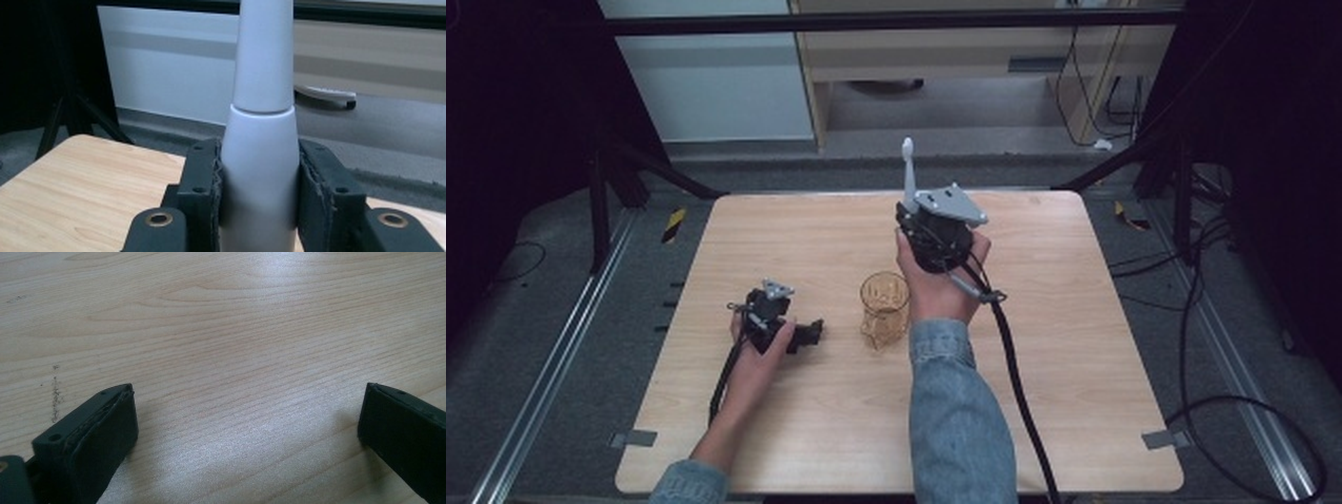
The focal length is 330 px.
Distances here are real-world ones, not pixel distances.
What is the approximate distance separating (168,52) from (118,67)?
303 mm

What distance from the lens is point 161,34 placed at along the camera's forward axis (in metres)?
1.469

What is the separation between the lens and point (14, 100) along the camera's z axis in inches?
57.52

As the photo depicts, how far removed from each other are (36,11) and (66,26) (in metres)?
0.106

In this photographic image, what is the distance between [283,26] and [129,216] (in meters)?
0.393

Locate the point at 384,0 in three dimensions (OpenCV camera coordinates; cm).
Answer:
(55.0, -42.6, 114.4)

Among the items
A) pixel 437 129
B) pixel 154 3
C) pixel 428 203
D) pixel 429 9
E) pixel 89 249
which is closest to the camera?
pixel 89 249

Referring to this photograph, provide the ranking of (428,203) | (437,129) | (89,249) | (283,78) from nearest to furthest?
(283,78) < (89,249) < (428,203) < (437,129)

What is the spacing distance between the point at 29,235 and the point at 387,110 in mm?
1833

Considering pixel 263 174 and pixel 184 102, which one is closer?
pixel 263 174

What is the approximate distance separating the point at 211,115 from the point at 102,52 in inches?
22.48

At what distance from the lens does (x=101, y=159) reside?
52.9 cm

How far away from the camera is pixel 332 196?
0.073 metres

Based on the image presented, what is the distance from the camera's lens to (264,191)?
8.8cm

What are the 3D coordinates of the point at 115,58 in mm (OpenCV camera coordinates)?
(-515, -320, 1615)

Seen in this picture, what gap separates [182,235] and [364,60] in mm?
1340

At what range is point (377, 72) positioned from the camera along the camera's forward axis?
4.137 ft

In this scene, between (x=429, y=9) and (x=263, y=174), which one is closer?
(x=263, y=174)

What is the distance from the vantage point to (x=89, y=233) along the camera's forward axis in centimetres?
40.0

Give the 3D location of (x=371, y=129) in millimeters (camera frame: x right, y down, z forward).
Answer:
(752, 16, 1660)

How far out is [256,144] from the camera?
8.5 cm

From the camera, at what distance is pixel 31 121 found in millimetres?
1552

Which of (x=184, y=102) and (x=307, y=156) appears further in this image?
(x=184, y=102)
